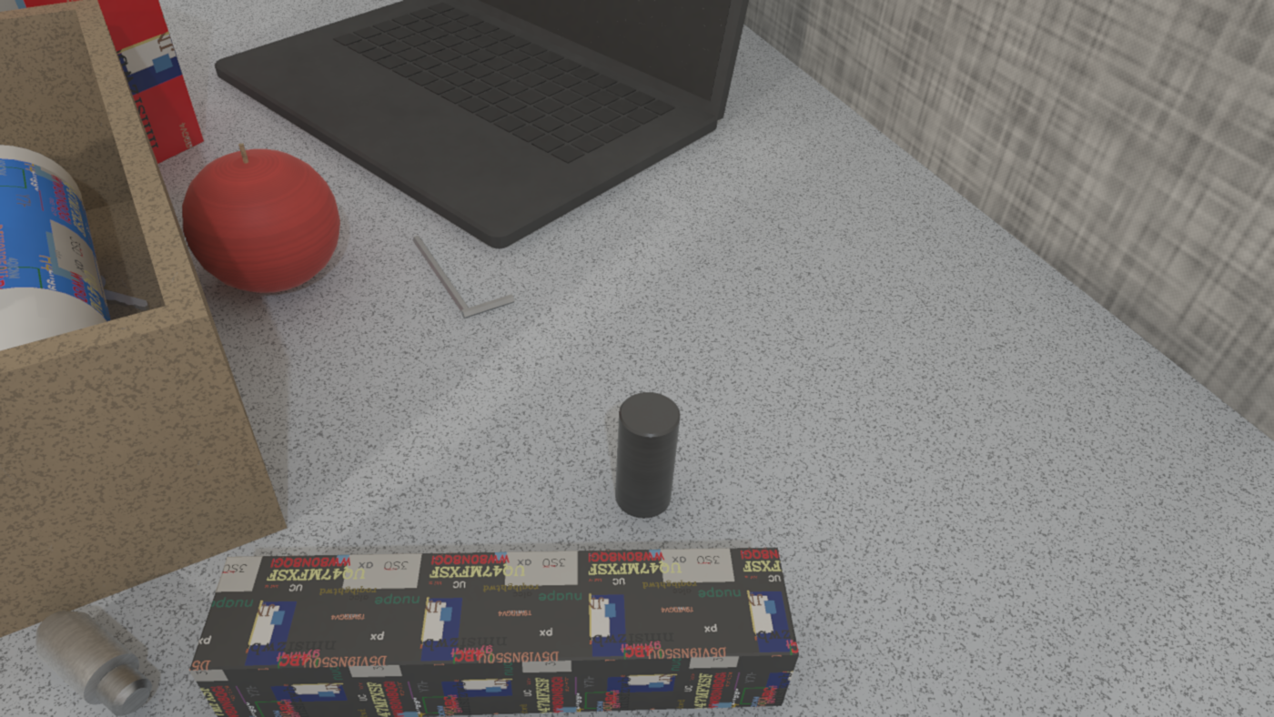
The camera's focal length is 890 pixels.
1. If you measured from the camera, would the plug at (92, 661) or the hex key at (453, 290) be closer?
the plug
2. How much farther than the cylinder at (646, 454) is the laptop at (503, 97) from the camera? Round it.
28 cm
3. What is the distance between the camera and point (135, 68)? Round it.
55 cm
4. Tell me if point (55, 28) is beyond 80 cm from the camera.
no
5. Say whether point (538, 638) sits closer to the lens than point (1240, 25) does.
yes
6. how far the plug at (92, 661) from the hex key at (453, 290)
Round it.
25 cm
